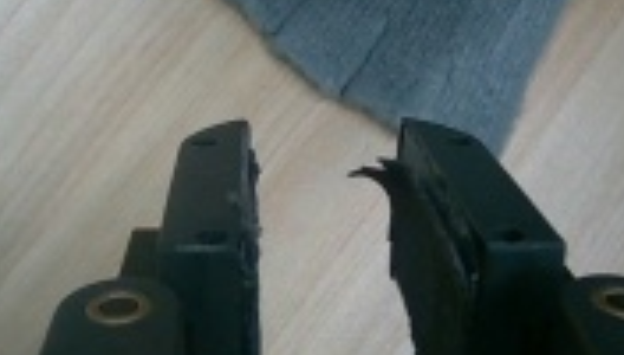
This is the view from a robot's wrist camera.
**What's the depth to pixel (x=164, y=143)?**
roughly 20.2 centimeters

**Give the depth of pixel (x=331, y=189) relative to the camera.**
roughly 21.0 centimeters

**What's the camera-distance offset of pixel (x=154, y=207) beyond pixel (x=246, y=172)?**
roughly 9.6 centimeters

